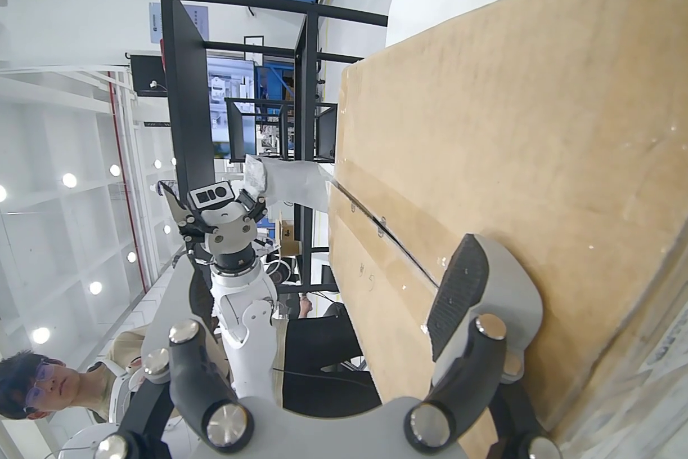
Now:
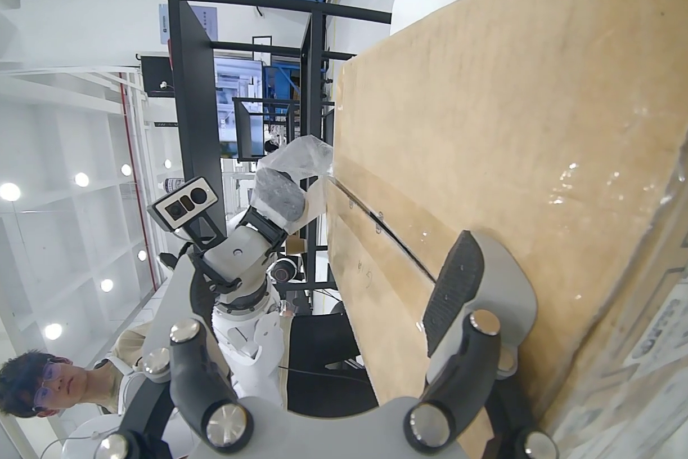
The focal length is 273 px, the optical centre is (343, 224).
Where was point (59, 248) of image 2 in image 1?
[46, 250]
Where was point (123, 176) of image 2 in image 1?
[112, 177]
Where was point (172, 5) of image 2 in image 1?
[166, 4]
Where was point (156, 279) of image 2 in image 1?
[146, 281]
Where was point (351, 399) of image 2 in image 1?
[350, 400]
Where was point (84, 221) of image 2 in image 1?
[72, 222]
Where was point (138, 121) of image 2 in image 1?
[127, 120]
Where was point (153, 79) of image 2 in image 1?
[143, 78]
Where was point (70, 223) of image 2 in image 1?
[57, 225]
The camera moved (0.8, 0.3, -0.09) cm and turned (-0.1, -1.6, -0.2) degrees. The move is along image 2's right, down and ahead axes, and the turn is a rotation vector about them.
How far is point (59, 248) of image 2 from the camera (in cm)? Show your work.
Match in image 1: (46, 250)
Lens distortion: too large to triangulate
Depth ≈ 388.3 cm
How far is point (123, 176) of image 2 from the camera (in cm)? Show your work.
Match in image 1: (112, 177)
Lens distortion: too large to triangulate
Depth ≈ 480.9 cm
